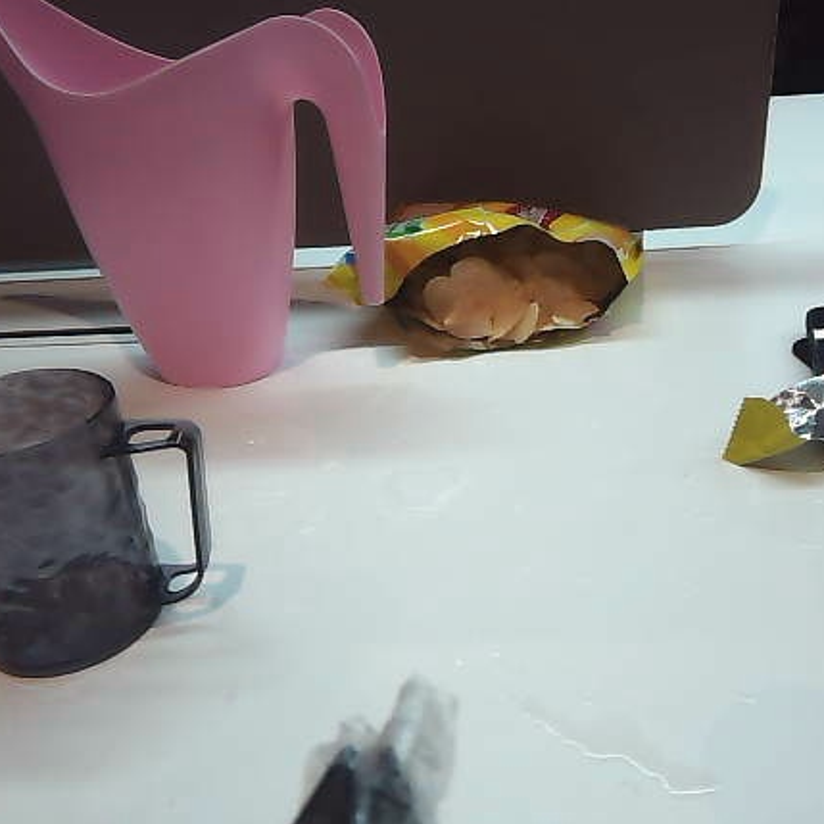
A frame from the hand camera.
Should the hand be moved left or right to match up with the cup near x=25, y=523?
The cup near x=25, y=523? left.
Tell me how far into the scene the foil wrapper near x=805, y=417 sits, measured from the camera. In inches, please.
Roughly 16.8 in.
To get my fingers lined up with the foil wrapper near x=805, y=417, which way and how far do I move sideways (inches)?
Probably 7.0 in right.
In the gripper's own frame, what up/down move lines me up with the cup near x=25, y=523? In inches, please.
You'd move 4.2 in down.
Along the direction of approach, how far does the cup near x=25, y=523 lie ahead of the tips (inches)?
Roughly 7.0 in.
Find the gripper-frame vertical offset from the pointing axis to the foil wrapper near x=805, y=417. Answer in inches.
It's 5.5 in down in the gripper's frame.
